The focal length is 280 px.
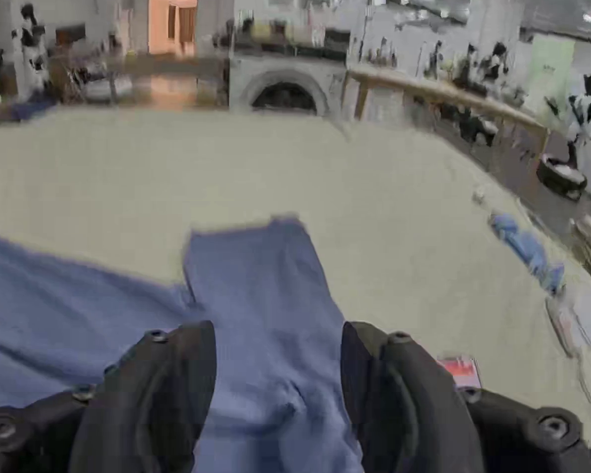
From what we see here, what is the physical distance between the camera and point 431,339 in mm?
297

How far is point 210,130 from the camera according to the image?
730 mm

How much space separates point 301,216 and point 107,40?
3944 mm

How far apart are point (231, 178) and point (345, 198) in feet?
0.719

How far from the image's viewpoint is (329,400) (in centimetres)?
22.4

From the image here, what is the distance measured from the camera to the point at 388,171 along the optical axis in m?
0.647

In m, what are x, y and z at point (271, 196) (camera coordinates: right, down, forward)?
(-0.042, -0.071, 0.493)

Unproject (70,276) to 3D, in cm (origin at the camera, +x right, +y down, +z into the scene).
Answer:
(-27.2, 5.8, 27.1)

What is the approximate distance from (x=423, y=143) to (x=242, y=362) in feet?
3.029

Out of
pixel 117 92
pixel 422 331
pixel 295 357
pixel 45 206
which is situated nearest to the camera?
pixel 295 357

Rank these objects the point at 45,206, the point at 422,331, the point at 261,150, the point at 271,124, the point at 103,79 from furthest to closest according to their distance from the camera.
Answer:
the point at 103,79
the point at 271,124
the point at 261,150
the point at 45,206
the point at 422,331

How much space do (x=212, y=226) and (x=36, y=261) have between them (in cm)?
26.6

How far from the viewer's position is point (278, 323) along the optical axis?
0.917ft

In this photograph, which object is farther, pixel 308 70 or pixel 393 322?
pixel 308 70

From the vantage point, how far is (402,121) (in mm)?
3819

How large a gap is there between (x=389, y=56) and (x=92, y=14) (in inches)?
284.15

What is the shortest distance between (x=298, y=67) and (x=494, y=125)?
377.0 centimetres

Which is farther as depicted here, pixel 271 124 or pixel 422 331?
pixel 271 124

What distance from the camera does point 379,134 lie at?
0.878 m

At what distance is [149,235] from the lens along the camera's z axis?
368mm

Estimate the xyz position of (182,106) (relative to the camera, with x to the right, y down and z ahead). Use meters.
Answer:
(-0.673, -0.761, 1.464)

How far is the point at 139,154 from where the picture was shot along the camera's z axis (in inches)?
22.25

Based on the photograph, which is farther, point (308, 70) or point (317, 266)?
point (308, 70)
